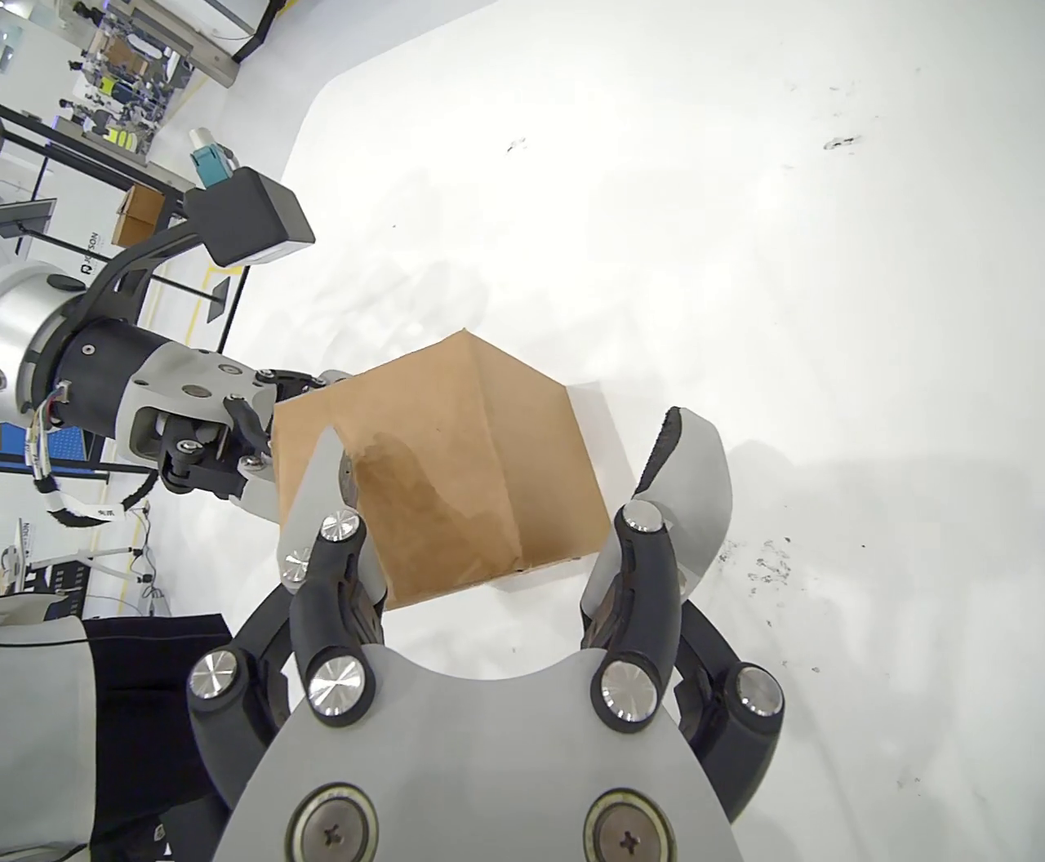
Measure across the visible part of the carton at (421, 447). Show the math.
Real span ≈ 7.9 cm
Edge pixels: (392, 360), (468, 587)
Apparent span = √((468 − 392)² + (587 − 360)²) = 239 px
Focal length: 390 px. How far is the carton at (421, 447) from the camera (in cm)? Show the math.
Depth = focal length × real span / apparent span = 390 × 7.9 / 239 = 12.9 cm
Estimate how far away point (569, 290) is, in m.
0.208
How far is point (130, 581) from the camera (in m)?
2.277
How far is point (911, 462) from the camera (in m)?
0.116
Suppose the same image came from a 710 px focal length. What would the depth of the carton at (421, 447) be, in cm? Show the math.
Depth = focal length × real span / apparent span = 710 × 7.9 / 239 = 23.5 cm
